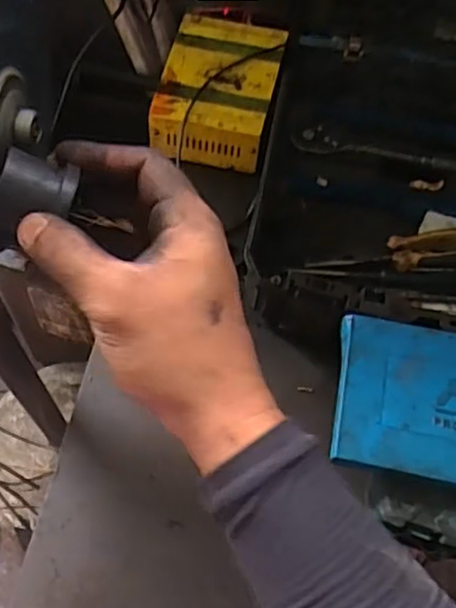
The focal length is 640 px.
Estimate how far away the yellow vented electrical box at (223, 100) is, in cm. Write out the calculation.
Edges: (230, 20), (195, 163)
Real size ≈ 18.6 cm
Size in pixels = √((230 − 195)² + (163 − 20)²) = 147 px
Distance = focal length × real size ÷ size in pixels = 640 × 18.6 ÷ 147 = 81.0 cm
